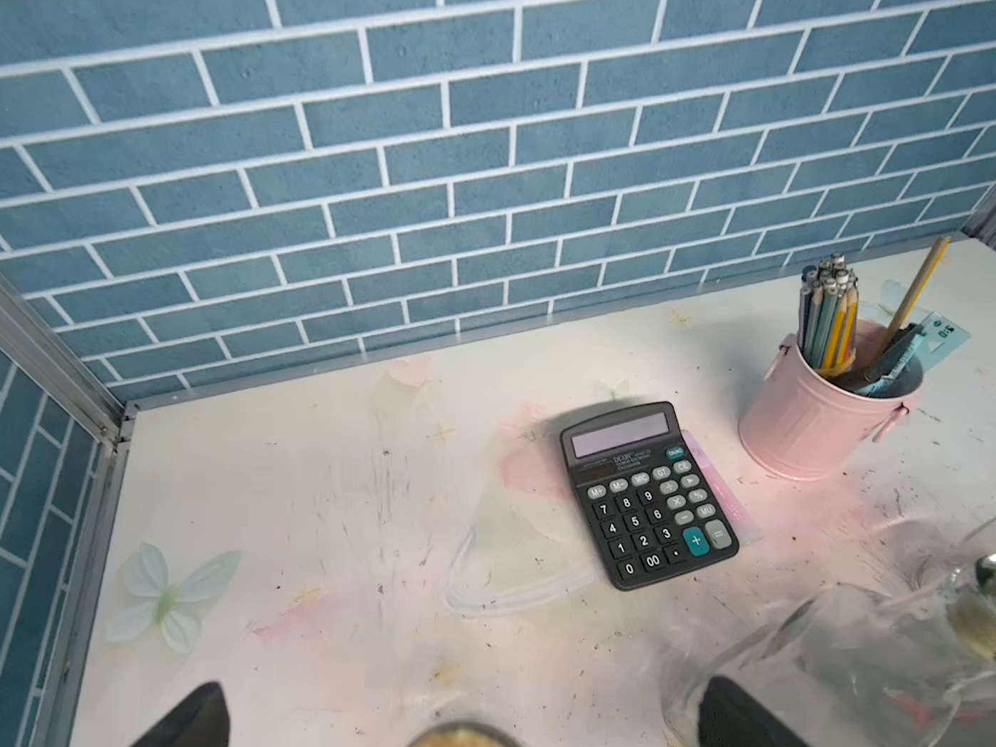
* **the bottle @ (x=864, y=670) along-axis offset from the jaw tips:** 5.9 cm
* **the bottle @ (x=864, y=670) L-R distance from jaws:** Right: 15.4 cm
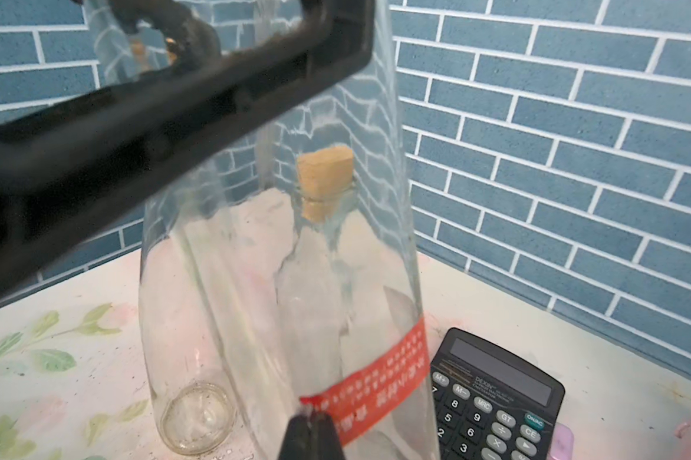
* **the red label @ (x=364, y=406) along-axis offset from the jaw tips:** 1.5 cm
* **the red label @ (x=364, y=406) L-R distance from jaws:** Right: 1.7 cm
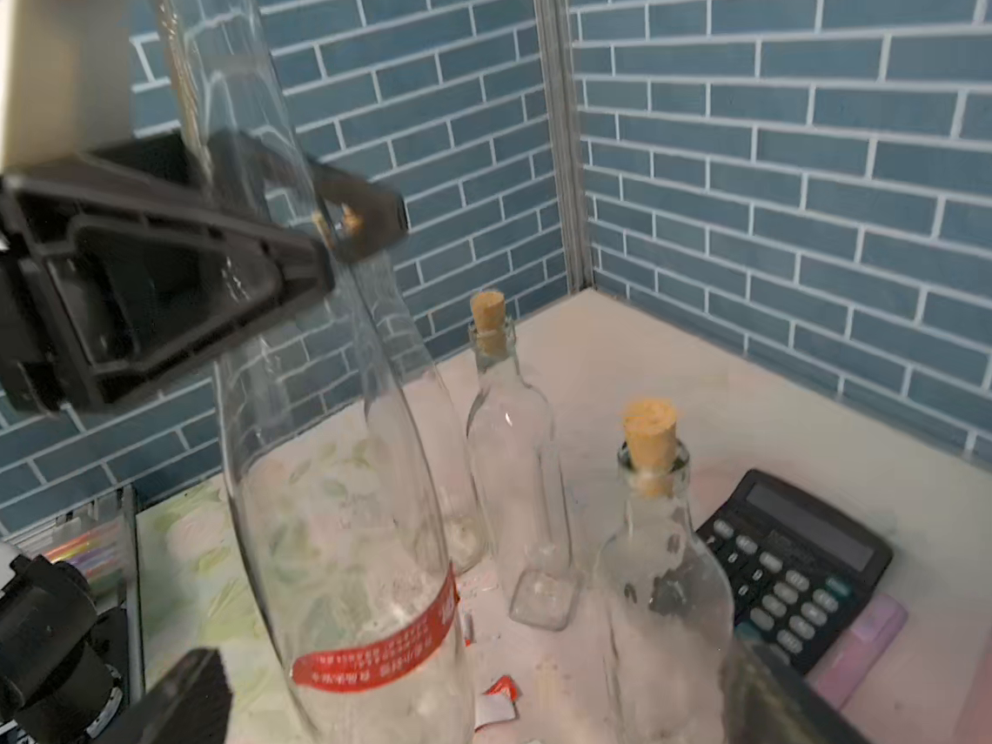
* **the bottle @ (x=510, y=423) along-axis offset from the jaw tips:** 27.4 cm
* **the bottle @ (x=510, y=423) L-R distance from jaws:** Right: 3.4 cm
